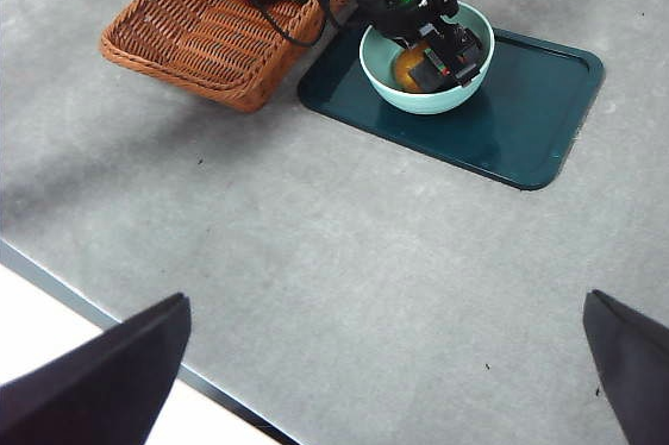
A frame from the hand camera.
gripper to the dark tray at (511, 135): go left or go right? Use a full sentence. -> Aligning the TCP with the dark tray requires a shift to the right.
For this image, determine the depth of the bowl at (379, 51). Roughly is fine. Use a full sentence. -> Along the camera's viewing axis, the bowl is 19 in out.
What's the range from the camera to the dark tray? Roughly is fine. Use a full sentence. -> In camera coordinates, the dark tray has a depth of 19 in.
